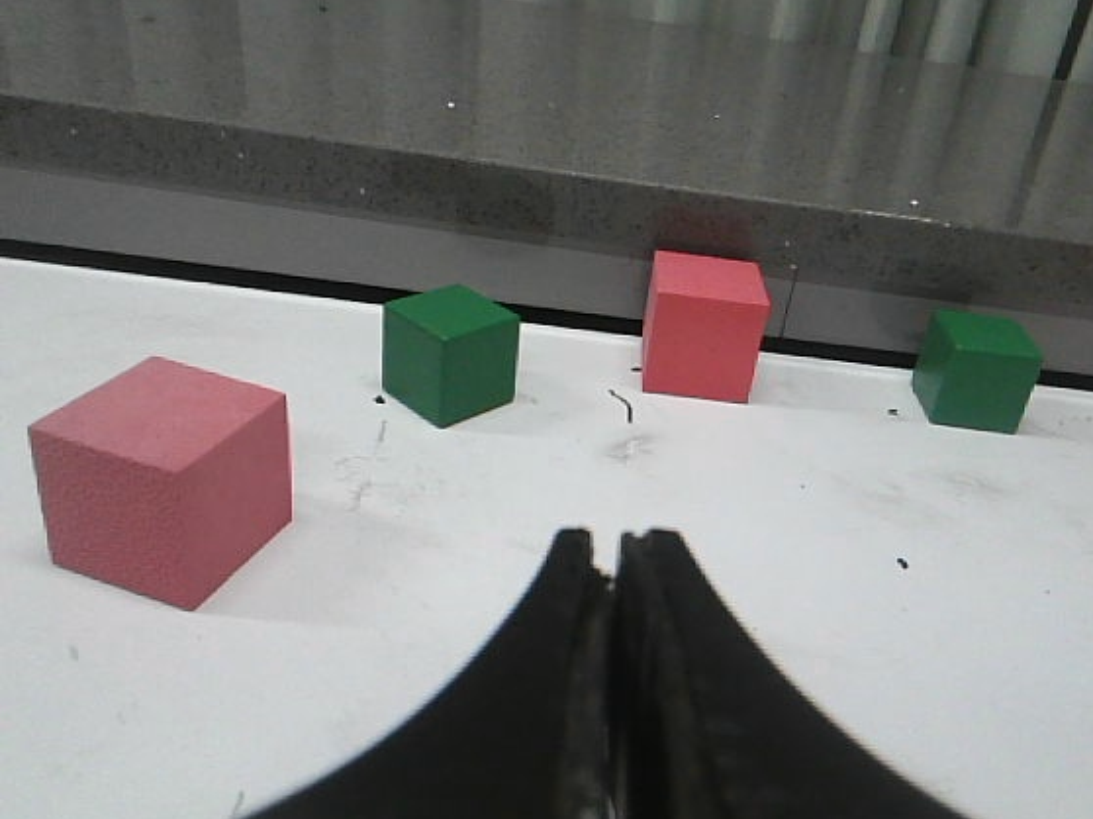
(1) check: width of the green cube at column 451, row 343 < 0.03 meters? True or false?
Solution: False
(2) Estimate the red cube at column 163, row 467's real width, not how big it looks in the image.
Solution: To fit around the red cube at column 163, row 467, the fingers should spread 0.09 meters.
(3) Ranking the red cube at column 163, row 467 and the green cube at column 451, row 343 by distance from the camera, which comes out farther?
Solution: Between the red cube at column 163, row 467 and the green cube at column 451, row 343, the more distant from the lens is the green cube.
